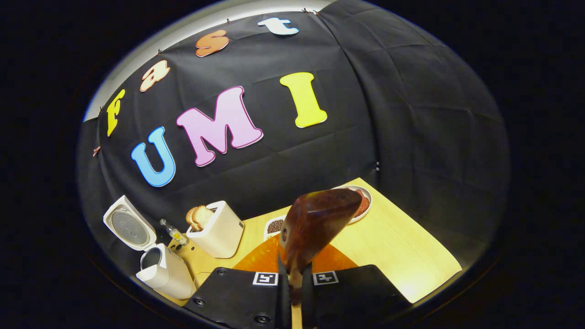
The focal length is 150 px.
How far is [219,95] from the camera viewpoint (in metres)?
0.511

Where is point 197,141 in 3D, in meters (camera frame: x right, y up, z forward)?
(-0.431, 0.137, 0.548)

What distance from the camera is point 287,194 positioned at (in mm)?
715

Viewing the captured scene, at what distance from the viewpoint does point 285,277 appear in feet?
0.216

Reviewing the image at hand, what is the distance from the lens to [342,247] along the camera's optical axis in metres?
0.320

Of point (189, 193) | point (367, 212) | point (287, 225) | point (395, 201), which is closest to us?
point (287, 225)

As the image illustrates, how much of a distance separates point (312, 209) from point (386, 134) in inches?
31.20

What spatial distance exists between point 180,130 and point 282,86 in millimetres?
526

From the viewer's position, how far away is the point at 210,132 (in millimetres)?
553

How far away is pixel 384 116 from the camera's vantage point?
0.607 metres

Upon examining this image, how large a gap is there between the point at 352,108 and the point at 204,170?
0.811 metres

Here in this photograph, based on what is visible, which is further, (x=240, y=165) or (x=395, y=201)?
(x=395, y=201)

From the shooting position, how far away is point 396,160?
650 mm

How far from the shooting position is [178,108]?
47.3 cm

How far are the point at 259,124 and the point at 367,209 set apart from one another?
55.4 cm

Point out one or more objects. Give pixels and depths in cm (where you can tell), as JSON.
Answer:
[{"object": "wooden spoon", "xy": [315, 224], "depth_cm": 6.2}, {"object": "chopstick holder", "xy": [220, 230], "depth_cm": 39.3}, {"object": "rice cooker", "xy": [160, 269]}, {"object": "wooden table", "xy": [402, 256]}]

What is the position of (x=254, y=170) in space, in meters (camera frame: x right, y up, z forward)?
(-0.172, -0.012, 0.645)

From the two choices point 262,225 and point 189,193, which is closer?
point 262,225
